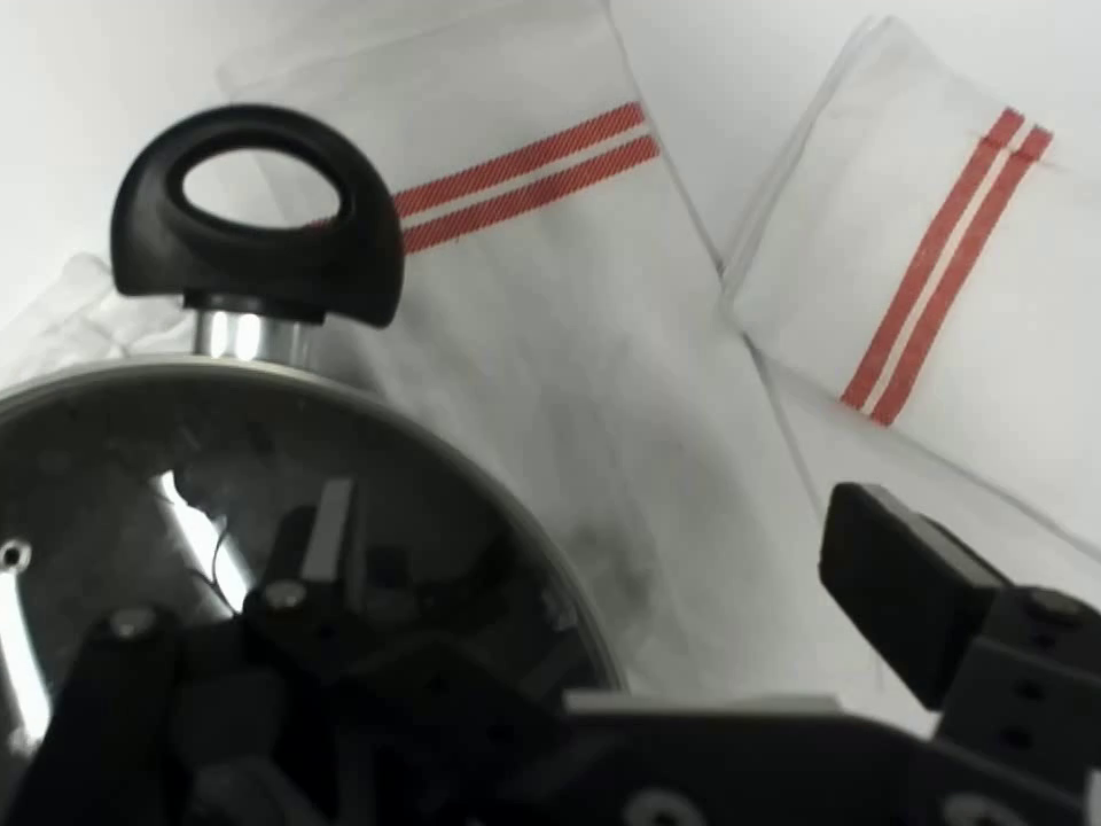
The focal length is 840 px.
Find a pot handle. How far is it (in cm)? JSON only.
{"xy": [311, 271], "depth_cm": 23.2}
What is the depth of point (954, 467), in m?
0.362
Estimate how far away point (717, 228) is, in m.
0.356
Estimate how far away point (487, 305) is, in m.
0.344
